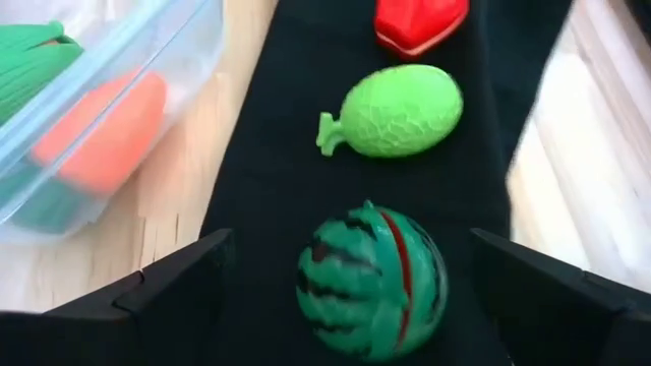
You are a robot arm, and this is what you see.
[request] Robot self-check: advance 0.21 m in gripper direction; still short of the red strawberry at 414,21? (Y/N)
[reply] N
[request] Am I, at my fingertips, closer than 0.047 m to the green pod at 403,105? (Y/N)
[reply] N
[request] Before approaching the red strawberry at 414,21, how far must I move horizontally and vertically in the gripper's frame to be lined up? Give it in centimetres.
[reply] right: 4.6, then up: 7.9
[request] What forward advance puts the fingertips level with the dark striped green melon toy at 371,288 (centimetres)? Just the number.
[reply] 0.6
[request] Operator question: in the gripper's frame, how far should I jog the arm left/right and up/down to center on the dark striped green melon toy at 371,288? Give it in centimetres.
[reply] right: 0.7, then down: 2.3
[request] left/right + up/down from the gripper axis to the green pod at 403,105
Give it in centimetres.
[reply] right: 3.0, then up: 3.5
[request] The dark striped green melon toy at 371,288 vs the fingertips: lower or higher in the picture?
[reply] lower
